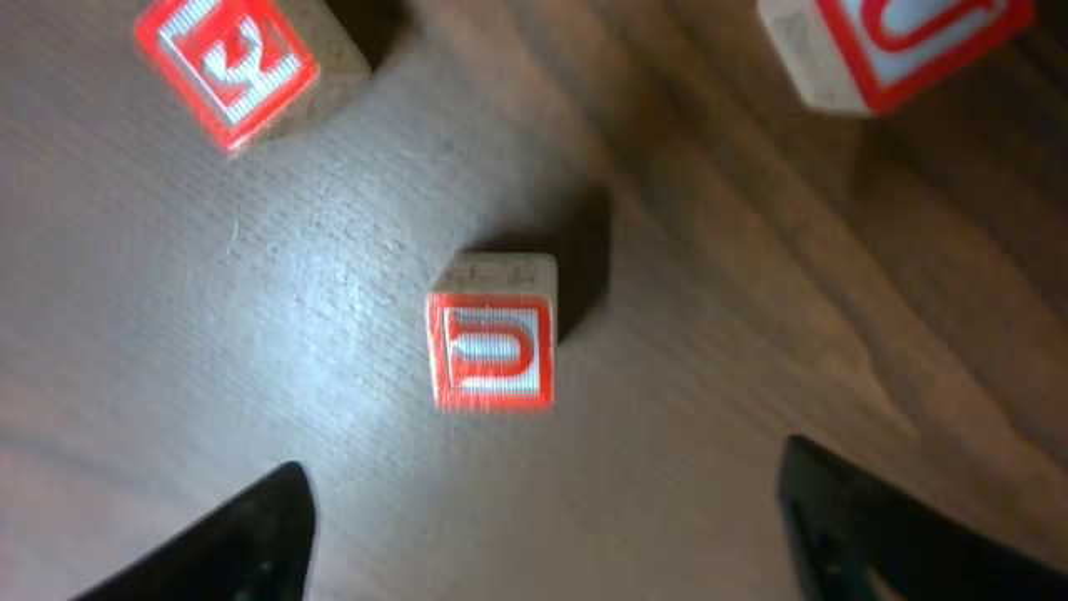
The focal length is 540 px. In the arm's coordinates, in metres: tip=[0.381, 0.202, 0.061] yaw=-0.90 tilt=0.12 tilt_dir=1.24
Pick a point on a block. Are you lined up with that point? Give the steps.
Block: at (491, 301)
Spot straight below the gripper: (539, 389)
Offset right in the image ≈ -0.011 m
Offset up in the image ≈ 0.023 m
Image right, in the arm's axes = (cos(yaw), sin(yaw)) = (cos(-0.90), sin(-0.90)) = (0.622, -0.783)
Image up, in the arm's axes = (-sin(yaw), cos(yaw)) = (0.783, 0.622)
Move = offset right * image right + offset up * image up = -0.011 * (0.622, -0.783) + 0.023 * (0.783, 0.622) = (0.011, 0.023) m
New position = tip + move = (0.381, 0.202) + (0.011, 0.023) = (0.392, 0.225) m
Distance to move = sqrt(0.011^2 + 0.023^2) = 0.025 m
Lined up (within 0.02 m)? 0.025 >= 0.02, so no
